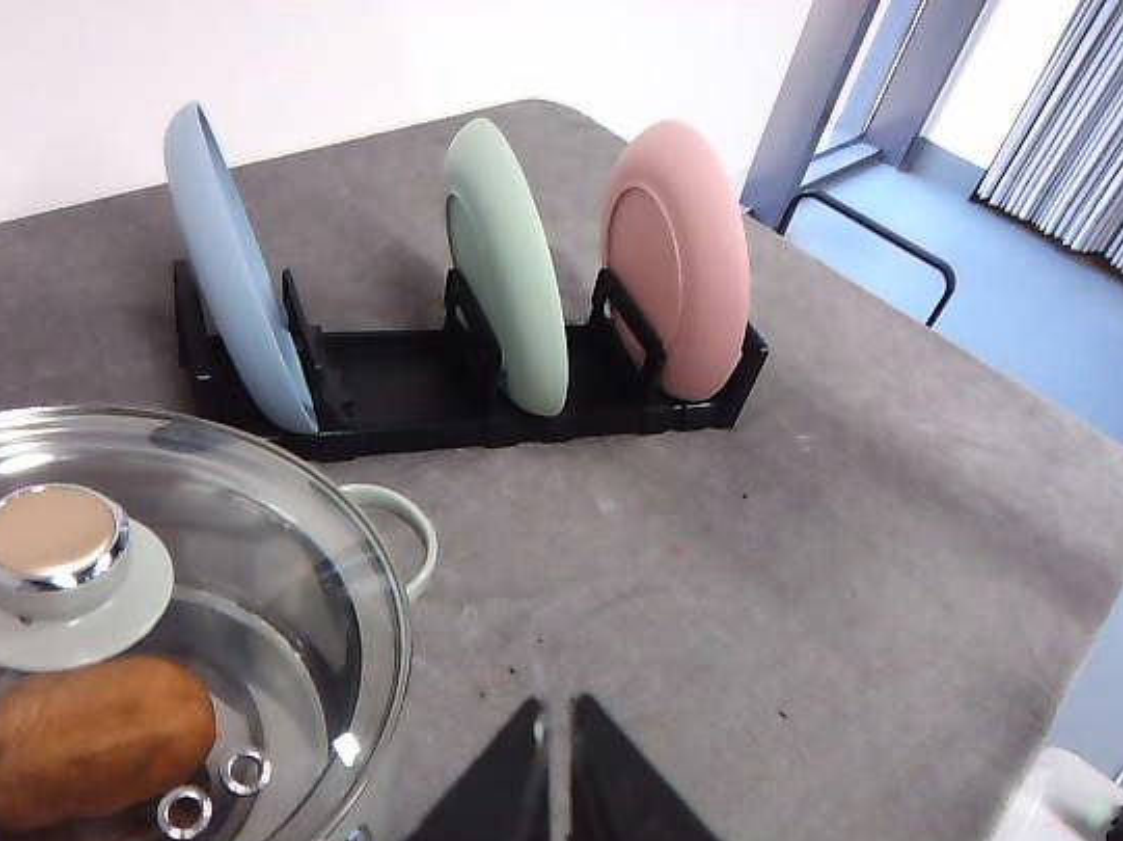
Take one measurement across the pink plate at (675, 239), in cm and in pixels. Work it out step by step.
True span ≈ 17.5 cm
Edges: (629, 144), (734, 365)
Span in the image = √((734 - 629)² + (365 - 144)²) = 245 px
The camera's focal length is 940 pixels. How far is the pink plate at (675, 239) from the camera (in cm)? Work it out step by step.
Distance from the camera = focal length × true span / span in the image = 940 × 17.5 / 245 = 67.1 cm
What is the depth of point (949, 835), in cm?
53.6
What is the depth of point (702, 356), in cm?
66.9
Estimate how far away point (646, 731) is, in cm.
53.8
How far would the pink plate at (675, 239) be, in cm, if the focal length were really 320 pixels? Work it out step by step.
Distance from the camera = focal length × true span / span in the image = 320 × 17.5 / 245 = 22.9 cm
